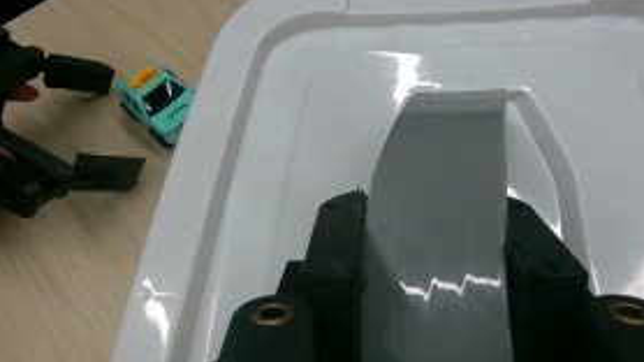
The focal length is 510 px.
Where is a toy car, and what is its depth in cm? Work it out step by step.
Position in the image: (154, 91)
Edge pixels: (140, 122), (178, 79)
Apparent size = sqrt((178 - 140)^2 + (122 - 79)^2) = 57 px
True size ≈ 3.8 cm
Depth = focal length * true size / apparent size = 510 * 3.8 / 57 = 34.0 cm
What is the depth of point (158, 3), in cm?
41.7
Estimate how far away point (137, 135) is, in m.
0.348
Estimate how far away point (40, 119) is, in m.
0.365
